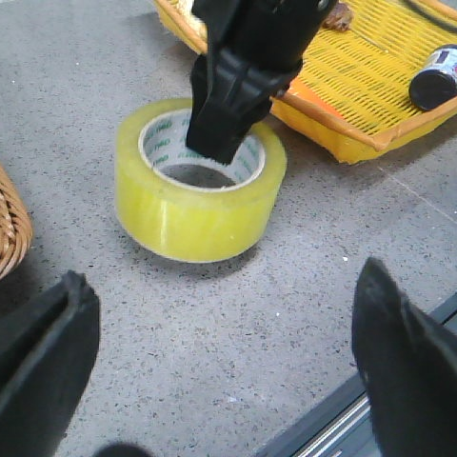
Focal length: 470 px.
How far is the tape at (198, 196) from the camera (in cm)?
29.3
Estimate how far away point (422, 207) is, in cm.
40.0
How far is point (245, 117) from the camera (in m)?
0.267
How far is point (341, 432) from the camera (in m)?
0.281
